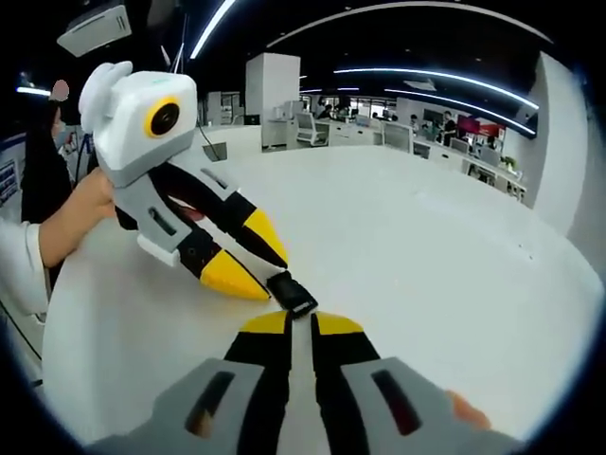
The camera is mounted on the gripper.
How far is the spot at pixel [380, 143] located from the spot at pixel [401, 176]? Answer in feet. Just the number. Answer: 7.6
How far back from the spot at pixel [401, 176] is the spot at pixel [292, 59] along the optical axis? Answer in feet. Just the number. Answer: 10.0
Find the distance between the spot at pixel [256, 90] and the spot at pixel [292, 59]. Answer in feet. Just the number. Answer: 3.8
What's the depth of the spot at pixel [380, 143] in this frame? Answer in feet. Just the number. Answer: 7.7
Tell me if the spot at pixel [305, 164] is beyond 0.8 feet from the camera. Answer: Yes.
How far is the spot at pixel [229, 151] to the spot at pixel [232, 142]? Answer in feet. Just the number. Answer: 0.3
